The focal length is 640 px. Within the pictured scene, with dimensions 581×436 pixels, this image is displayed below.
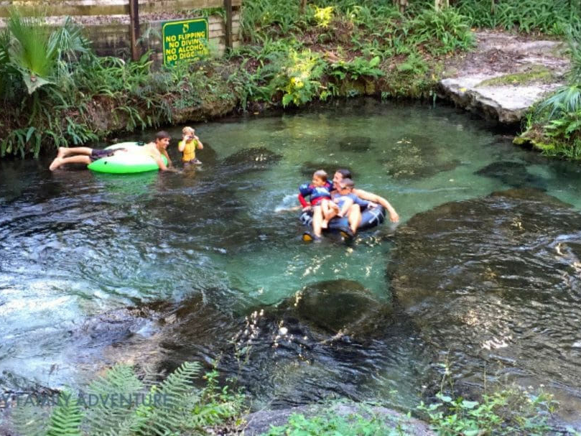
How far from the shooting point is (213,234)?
8.67 meters

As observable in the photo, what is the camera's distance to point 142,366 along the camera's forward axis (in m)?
5.62

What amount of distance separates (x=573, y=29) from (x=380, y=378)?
12743 millimetres

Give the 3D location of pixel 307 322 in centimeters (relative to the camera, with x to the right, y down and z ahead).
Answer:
(18, 107, 655)

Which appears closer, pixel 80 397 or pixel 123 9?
pixel 80 397

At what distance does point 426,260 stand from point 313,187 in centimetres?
192

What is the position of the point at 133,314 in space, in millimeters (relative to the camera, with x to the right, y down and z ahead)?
(-1618, 990, 6584)

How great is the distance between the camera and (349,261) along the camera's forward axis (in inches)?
315

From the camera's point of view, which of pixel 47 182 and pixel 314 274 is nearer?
pixel 314 274

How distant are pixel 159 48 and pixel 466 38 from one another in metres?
8.05

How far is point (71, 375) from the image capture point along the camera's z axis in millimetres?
5512

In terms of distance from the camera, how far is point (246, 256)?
8.07 m

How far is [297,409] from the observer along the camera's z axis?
15.8 ft

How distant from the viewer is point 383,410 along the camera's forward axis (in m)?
4.82

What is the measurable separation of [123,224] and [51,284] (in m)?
1.86

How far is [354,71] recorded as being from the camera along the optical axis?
51.6 feet

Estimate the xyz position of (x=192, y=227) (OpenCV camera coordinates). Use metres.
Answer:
(-1.36, 0.13, 8.87)

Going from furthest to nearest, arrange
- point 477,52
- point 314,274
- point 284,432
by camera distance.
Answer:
point 477,52
point 314,274
point 284,432

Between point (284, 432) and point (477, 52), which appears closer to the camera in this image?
point (284, 432)

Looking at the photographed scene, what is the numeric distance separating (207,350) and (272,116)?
366 inches

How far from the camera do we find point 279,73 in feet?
48.9

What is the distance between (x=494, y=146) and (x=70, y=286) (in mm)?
8647

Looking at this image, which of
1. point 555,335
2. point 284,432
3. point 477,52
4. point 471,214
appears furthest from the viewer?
point 477,52
